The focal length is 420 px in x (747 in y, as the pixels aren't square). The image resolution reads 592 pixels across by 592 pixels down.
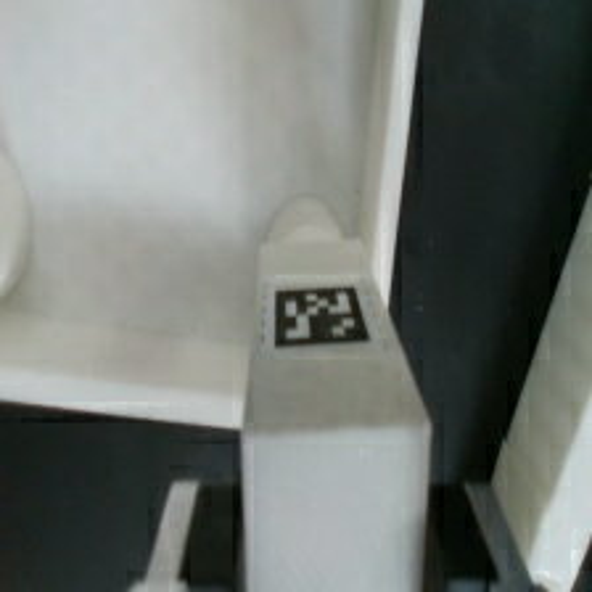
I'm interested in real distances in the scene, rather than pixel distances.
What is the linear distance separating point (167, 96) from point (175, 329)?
4.9 cm

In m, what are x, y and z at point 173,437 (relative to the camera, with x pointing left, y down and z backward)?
(0.052, 0.034, -0.172)

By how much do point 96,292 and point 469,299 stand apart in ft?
0.478

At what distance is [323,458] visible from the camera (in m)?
0.065

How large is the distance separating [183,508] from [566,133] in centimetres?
15.9

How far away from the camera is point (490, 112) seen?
15.7 centimetres

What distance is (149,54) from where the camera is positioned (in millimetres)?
144

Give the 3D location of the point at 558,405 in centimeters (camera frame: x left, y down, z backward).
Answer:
(-9.8, 2.4, -15.8)

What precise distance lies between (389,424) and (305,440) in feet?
0.043

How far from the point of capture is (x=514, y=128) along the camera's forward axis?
159mm

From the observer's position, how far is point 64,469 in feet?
0.560

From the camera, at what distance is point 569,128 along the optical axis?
161 millimetres

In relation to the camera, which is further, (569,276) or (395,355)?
(569,276)

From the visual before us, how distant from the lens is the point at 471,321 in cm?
17.2

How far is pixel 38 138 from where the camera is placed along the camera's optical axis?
146 millimetres

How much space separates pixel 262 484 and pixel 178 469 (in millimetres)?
121

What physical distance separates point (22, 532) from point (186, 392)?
9.4 centimetres

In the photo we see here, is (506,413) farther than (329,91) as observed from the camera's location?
Yes

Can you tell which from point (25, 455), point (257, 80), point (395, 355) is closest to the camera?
point (395, 355)

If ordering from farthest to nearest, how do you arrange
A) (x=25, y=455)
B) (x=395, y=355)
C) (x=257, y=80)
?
(x=25, y=455) → (x=257, y=80) → (x=395, y=355)

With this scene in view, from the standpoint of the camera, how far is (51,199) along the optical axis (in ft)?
0.493

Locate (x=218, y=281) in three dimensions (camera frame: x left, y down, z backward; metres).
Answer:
(0.032, -0.002, -0.160)
